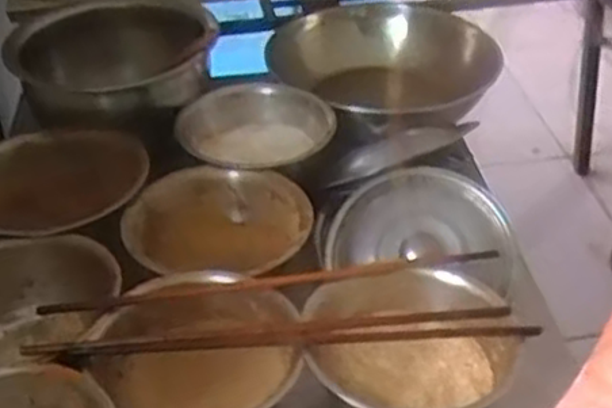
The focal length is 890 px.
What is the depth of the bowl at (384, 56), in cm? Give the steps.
Edges: (265, 61), (503, 61)
Real size ~ 32.3 cm
Size in pixels = 503 - 265 = 238 px
Distance = focal length * real size / size in pixels = 890 * 32.3 / 238 = 120.8 cm
